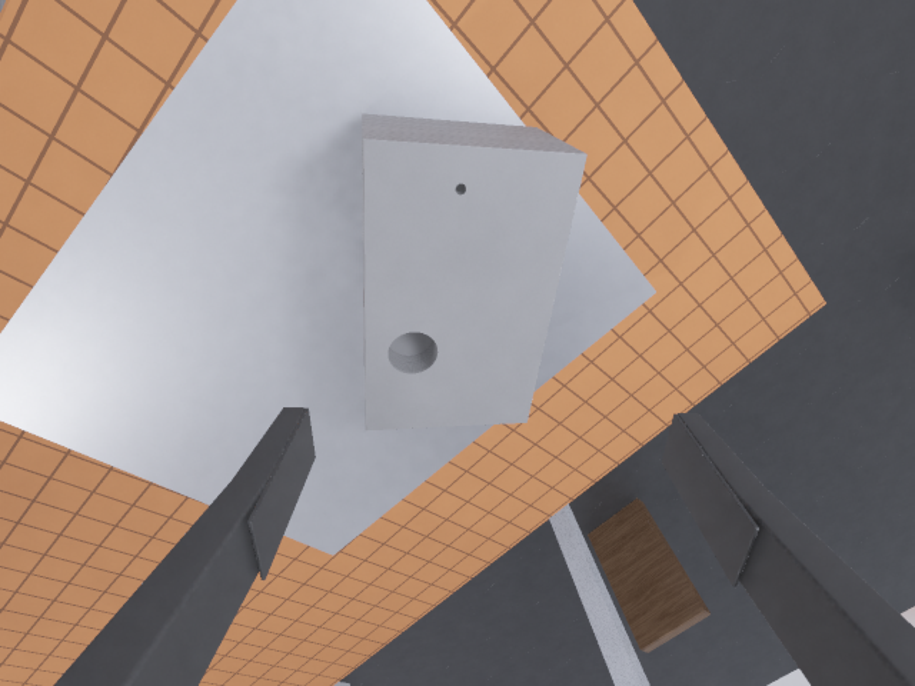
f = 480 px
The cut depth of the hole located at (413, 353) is 0.02 m.
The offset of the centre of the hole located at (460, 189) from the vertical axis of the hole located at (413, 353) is 0.10 m.
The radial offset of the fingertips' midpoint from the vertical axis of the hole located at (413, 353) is 0.06 m.
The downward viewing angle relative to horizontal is 56°.
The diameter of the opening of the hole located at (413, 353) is 0.03 m.
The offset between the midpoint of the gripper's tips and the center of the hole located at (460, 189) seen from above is 0.03 m.
